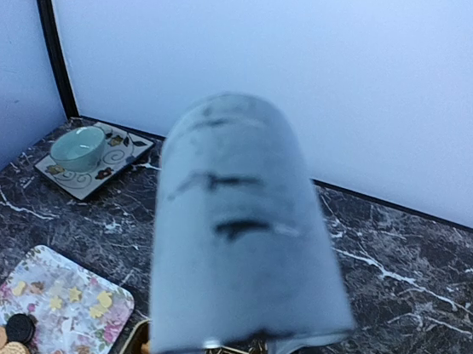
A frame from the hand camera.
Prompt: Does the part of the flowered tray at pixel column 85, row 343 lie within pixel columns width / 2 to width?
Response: no

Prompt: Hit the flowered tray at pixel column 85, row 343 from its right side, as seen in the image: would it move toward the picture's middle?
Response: no

